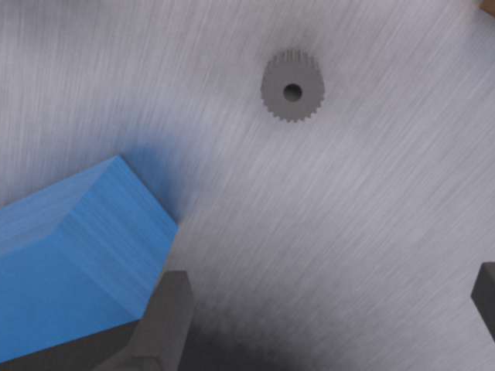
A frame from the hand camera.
Q1. Is the fingertip distance to the block at (62, 263) shorter than 72 millimetres?
A1. no

Q2. With a tolerance of 20 millimetres, is the gripper pointed at the gear at (292, 96)?
A2. no

Q3. To grab point (422, 218), do I steer left or right?
A3. right

Q4. State whether point (264, 224) appears left or right of the gripper.
A4. left

